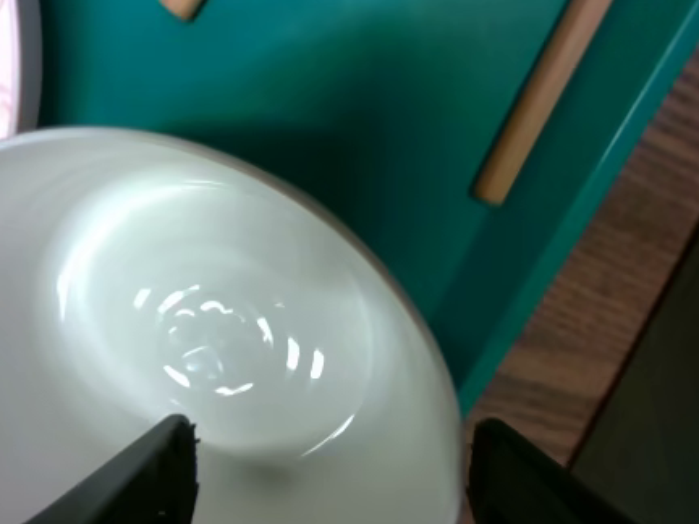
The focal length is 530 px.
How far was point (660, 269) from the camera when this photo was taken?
12.9 centimetres

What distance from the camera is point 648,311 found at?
0.133m

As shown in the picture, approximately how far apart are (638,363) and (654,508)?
3.4 cm

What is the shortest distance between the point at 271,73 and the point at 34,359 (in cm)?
8.6

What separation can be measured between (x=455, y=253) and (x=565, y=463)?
7.3cm

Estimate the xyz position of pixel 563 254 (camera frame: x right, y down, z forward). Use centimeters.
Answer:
(4.5, -0.2, 11.3)

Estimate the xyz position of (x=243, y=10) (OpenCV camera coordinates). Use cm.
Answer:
(-2.3, -5.5, 11.3)

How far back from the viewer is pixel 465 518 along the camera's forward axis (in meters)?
0.159

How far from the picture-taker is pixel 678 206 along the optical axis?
124mm

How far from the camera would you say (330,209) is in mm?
125

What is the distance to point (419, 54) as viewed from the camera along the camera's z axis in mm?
114

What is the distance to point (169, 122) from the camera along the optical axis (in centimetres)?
12.1

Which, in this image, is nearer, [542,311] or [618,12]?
[618,12]

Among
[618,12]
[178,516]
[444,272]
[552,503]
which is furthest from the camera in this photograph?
[444,272]

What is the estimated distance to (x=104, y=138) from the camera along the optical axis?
0.077 meters

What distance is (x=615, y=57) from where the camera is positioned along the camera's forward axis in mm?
106

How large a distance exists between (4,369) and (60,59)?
0.236 ft

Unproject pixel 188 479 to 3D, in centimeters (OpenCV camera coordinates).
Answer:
(-2.8, 3.8, 9.2)

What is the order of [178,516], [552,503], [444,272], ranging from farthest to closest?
[444,272] > [178,516] > [552,503]

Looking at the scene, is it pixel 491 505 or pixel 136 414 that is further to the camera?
pixel 136 414

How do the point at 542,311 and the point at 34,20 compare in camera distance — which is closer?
the point at 34,20
